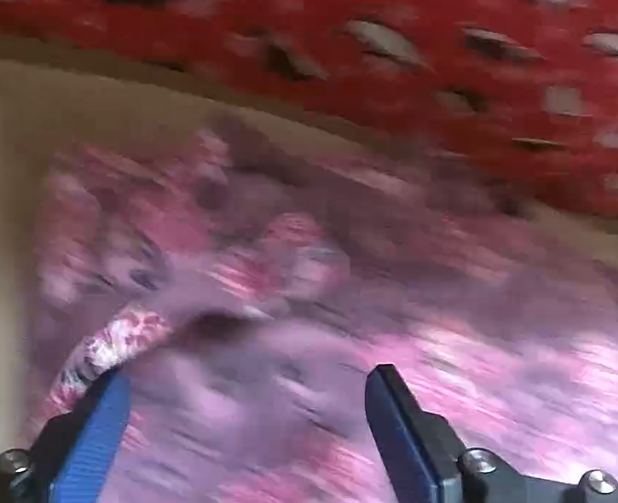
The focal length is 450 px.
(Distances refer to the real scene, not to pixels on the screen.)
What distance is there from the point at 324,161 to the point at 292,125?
2.5 centimetres

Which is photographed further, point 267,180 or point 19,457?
point 267,180

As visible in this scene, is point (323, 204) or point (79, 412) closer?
point (79, 412)

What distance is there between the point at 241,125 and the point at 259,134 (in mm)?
10

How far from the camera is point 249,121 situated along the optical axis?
21.0 cm

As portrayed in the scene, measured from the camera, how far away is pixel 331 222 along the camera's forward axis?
0.209 metres

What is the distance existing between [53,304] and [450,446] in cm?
12.9

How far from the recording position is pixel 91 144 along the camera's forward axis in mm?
165

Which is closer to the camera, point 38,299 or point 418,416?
point 418,416

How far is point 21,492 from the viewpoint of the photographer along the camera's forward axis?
0.061 metres

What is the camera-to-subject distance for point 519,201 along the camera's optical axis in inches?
12.75

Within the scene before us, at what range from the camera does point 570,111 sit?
22.9 centimetres

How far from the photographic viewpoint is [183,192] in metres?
0.174

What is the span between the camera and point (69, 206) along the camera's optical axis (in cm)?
14.9

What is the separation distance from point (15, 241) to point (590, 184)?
39.5cm

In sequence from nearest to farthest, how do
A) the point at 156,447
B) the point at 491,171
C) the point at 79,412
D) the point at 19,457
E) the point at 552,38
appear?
1. the point at 19,457
2. the point at 79,412
3. the point at 156,447
4. the point at 552,38
5. the point at 491,171

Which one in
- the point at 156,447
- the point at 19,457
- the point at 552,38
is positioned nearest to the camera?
the point at 19,457

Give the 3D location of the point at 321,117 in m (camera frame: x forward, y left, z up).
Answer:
(0.235, -0.008, 0.072)

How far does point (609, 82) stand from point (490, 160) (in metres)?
0.101

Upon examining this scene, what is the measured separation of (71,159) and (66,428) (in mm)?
115

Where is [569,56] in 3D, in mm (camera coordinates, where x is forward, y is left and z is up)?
(186, -138, 99)

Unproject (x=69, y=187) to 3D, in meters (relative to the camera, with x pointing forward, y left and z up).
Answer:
(0.152, 0.091, 0.025)

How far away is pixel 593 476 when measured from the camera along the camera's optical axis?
0.072m
